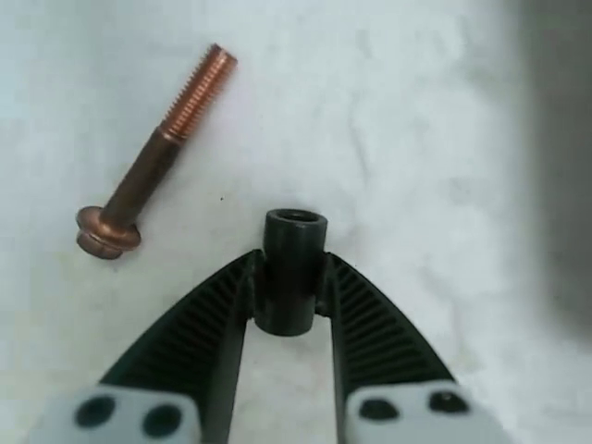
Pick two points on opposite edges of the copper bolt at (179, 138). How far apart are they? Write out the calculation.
Real span ≈ 6.4 cm
Edges: (89, 253), (231, 73)
Span in pixels = √((231 - 89)² + (253 - 73)²) = 229 px
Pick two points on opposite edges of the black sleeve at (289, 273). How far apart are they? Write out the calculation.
Real span ≈ 3.7 cm
Edges: (281, 336), (299, 209)
Span in pixels = √((299 - 281)² + (336 - 209)²) = 128 px
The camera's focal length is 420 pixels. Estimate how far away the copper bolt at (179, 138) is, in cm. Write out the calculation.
Depth = focal length · real span / span in pixels = 420 · 6.4 / 229 = 11.7 cm
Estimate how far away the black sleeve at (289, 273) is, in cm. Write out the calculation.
Depth = focal length · real span / span in pixels = 420 · 3.7 / 128 = 12.1 cm
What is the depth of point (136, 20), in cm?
11.9
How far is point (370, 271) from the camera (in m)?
0.111
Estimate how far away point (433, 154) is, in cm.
10.2
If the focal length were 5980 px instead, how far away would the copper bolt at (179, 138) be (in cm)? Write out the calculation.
Depth = focal length · real span / span in pixels = 5980 · 6.4 / 229 = 167.1 cm
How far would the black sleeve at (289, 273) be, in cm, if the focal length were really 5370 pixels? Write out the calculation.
Depth = focal length · real span / span in pixels = 5370 · 3.7 / 128 = 155.2 cm
